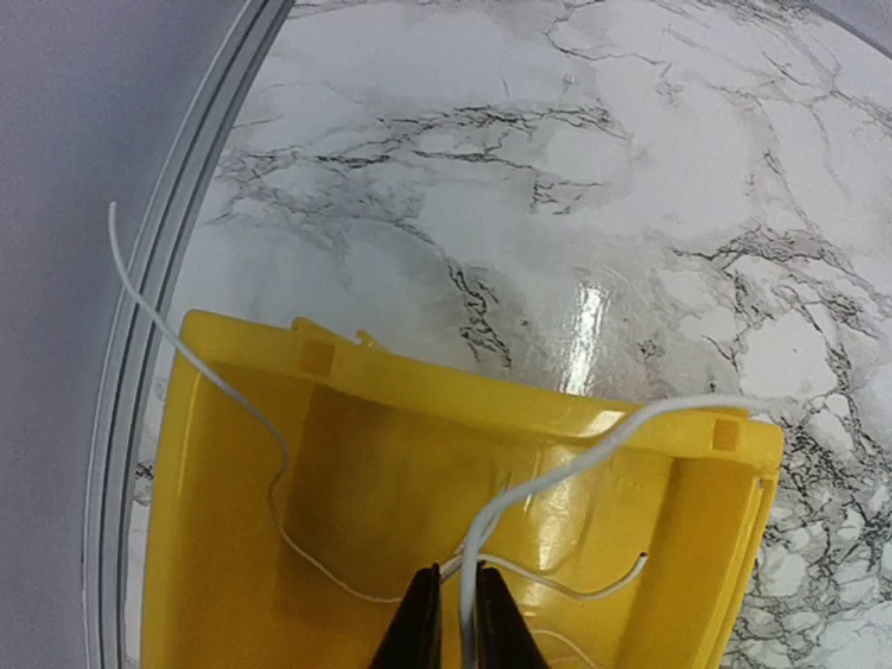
What lateral and vertical jog brings the TCP onto the line toward the yellow bin at (x=418, y=383)?

left 0.8 centimeters and up 4.1 centimeters

Estimate the camera's range to the yellow bin at (x=418, y=383).

9.2 centimeters

